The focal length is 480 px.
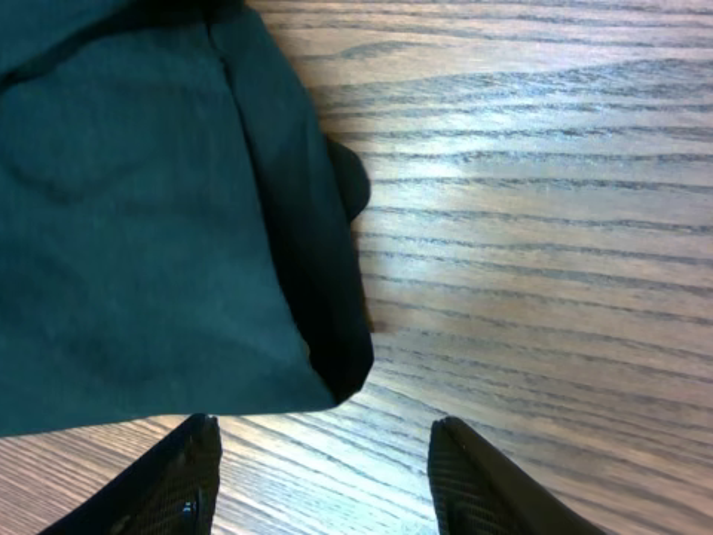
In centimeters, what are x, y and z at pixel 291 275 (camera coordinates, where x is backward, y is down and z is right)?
(-16.9, 0.3, -2.3)

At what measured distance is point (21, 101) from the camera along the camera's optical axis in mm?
178

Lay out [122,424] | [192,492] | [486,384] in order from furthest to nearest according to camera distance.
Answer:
[122,424]
[486,384]
[192,492]

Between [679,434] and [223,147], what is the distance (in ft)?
0.578

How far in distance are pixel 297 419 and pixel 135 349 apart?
0.071m

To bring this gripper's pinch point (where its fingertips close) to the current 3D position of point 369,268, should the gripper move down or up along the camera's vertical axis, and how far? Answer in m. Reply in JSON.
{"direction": "up", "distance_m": 0.034}

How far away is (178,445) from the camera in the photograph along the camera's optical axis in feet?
0.245

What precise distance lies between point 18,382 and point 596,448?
229 millimetres

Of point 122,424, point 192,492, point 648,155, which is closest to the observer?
point 192,492

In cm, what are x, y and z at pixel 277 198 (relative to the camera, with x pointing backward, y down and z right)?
(-16.5, -2.4, -2.8)

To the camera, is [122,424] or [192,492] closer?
[192,492]

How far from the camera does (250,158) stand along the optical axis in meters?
0.164

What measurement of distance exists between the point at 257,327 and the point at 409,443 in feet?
0.236

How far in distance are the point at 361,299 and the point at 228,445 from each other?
3.54 inches

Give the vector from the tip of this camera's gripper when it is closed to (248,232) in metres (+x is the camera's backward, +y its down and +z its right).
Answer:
(-0.071, -0.047, -0.031)

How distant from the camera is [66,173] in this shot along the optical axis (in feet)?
0.580

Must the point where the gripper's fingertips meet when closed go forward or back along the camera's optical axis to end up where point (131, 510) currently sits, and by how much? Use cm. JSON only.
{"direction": "back", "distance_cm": 3.8}

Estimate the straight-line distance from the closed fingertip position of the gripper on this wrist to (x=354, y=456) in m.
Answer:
0.104

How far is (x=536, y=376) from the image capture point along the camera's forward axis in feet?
0.554

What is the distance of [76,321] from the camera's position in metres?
0.189

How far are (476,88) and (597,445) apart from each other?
0.126 metres

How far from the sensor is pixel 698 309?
0.154m

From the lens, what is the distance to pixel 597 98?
6.09 inches

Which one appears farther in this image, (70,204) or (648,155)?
(70,204)

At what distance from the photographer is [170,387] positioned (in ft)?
0.615

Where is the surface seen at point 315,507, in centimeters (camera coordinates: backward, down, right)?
(-19.8, 9.9, -1.7)

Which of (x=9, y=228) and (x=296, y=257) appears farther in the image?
(x=9, y=228)
